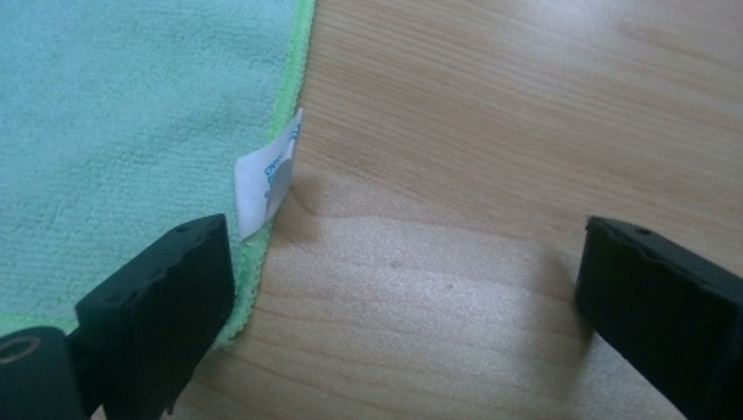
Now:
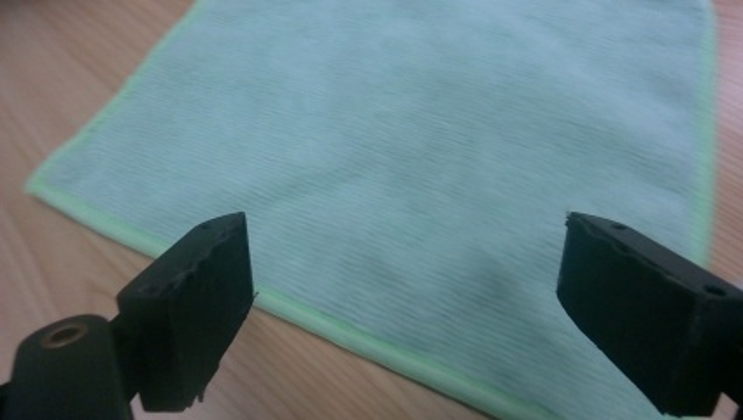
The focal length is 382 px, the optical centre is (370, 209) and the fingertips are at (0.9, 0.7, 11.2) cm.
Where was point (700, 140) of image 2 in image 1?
[297, 8]
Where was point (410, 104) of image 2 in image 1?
out of view
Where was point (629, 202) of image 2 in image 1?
[215, 81]
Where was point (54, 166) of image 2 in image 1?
out of view
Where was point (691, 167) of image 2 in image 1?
[286, 35]
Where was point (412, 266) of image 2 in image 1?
out of view
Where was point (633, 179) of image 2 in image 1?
[227, 59]
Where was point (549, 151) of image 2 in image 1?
[139, 49]
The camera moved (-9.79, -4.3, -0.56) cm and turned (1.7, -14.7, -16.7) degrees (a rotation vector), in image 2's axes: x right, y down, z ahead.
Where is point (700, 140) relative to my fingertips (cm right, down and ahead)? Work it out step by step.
Same point in image 1: (297, 8)
Lens distortion: small
Corrected for the turn = (297, 8) rotated by (-1.7, 14.7, 16.7) degrees = (453, 23)
Shift in x = 453 − 700 = -247 px
Pixels from centre = 453 − 370 = 83 px
Depth = (focal length × move right − pixels from centre × move ahead) ÷ shift = (382 × (-9.79) − 83 × (-0.56)) ÷ (-247) = (-3739.78 − (-46.48)) ÷ (-247) = -3693.3 ÷ (-247) = 15.0 cm
Right of the camera = (x − centre x) × depth ÷ focal length = (700 − 370) × 15.0 ÷ 382 = 13.0 cm
Down from the camera = (y − centre y) × depth ÷ focal length = (140 − 209) × 15.0 ÷ 382 = -2.7 cm
Offset = (right, down, depth) − fingertips = (13.0, -2.7, 15.0) − (0.9, 0.7, 11.2) = (12.1, -3.4, 3.8) cm
Between the fingers? no
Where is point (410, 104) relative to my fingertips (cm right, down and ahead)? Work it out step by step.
Same point in image 1: out of view, so can't triangulate
Estimated depth ≈ 16.7 cm
Right of the camera = (x − centre x) × depth ÷ focal length = (410 − 370) × 16.7 ÷ 382 = 1.7 cm
Down from the camera = (y − centre y) × depth ÷ focal length = (104 − 209) × 16.7 ÷ 382 = -4.6 cm
Offset = (right, down, depth) − fingertips = (1.7, -4.6, 16.7) − (0.9, 0.7, 11.2) = (0.8, -5.3, 5.5) cm
Between the fingers? no
